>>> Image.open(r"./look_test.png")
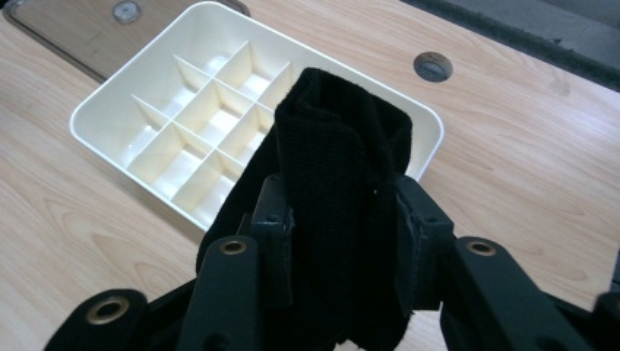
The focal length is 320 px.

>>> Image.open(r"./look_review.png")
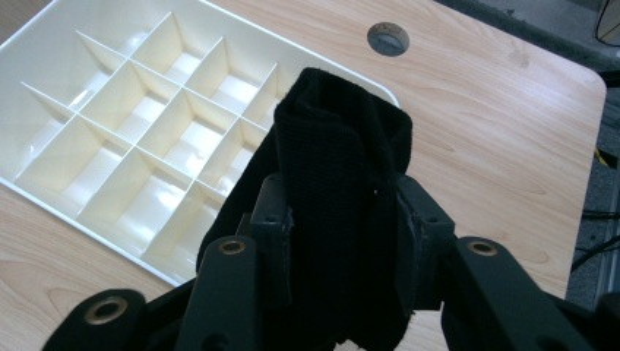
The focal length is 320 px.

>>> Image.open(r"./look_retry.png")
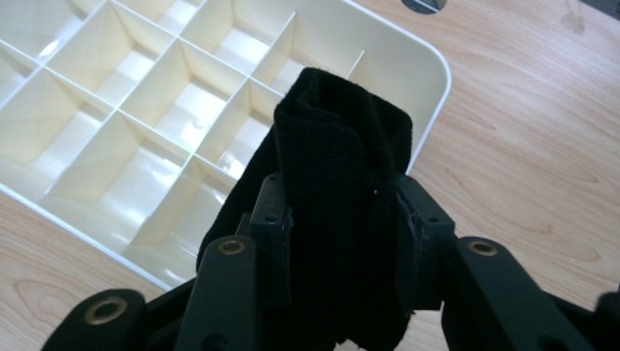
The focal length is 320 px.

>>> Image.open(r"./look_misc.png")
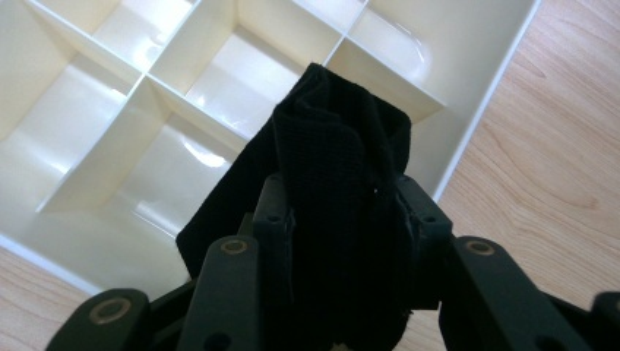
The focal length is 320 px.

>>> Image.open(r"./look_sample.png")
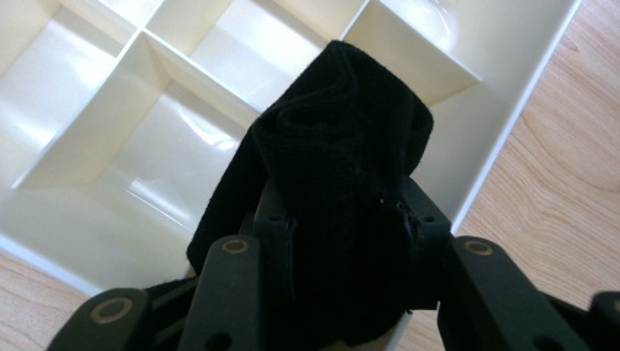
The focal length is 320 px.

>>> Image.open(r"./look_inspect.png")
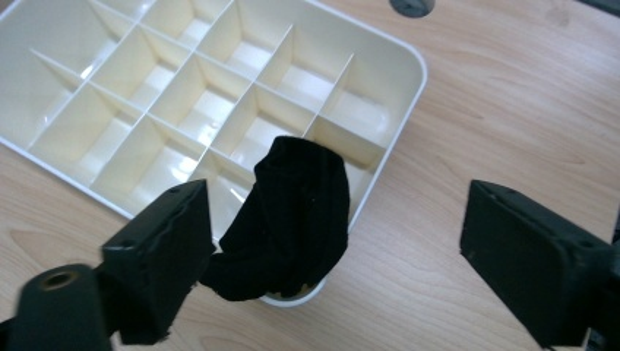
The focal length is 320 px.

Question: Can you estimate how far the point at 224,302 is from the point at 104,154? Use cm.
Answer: 16.7 cm

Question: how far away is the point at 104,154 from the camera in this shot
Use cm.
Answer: 27.8 cm

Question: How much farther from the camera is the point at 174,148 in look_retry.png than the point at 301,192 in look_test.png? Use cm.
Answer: 12.9 cm

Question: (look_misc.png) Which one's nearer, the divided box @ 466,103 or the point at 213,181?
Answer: the divided box @ 466,103

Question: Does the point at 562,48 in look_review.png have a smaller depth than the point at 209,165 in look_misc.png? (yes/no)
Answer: no

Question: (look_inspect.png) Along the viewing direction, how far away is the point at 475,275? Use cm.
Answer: 25.8 cm

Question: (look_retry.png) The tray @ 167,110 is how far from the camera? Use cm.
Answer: 24.9 cm

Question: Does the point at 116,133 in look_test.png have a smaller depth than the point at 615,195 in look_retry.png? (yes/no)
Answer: no

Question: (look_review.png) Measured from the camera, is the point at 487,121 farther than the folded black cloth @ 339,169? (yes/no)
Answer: yes

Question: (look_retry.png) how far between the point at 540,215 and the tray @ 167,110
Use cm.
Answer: 31.2 cm

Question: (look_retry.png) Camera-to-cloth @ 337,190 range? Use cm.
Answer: 7.9 cm

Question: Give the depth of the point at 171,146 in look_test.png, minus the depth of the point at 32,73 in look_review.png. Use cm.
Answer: 7.1 cm

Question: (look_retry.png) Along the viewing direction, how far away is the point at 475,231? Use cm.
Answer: 25.0 cm

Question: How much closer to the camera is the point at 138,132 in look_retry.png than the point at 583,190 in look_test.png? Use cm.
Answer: 10.8 cm

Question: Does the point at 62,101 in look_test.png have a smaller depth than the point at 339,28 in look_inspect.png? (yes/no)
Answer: no

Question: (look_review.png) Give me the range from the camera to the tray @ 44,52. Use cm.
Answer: 26.5 cm

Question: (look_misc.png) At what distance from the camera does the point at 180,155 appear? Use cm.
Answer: 16.8 cm

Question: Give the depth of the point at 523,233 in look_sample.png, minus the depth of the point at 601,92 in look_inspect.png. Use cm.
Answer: -12.0 cm

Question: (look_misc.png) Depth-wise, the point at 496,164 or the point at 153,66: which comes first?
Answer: the point at 153,66

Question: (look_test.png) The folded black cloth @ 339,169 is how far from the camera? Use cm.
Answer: 7.7 cm

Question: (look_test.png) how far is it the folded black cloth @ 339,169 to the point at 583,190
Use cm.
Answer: 38.3 cm

